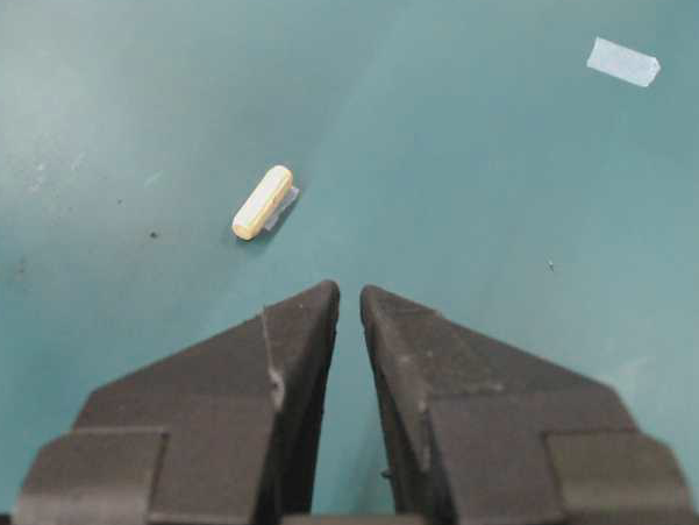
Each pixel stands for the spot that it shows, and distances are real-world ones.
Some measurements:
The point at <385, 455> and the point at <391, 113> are 12 centimetres apart.
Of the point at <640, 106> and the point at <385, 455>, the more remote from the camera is the point at <640, 106>.
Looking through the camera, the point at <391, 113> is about 25 centimetres away.
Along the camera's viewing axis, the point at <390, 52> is 27 centimetres out.
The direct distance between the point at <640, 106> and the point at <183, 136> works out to 17 centimetres.
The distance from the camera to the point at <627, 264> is 24 centimetres.
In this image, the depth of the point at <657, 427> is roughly 21 centimetres.
